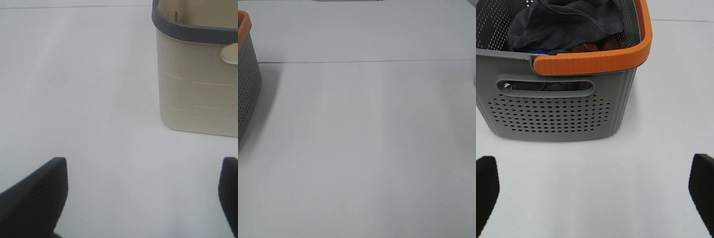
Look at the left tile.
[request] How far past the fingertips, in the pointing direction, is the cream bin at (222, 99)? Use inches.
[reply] About 8.1 inches
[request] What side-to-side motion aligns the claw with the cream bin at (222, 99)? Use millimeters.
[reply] 108 millimeters to the right
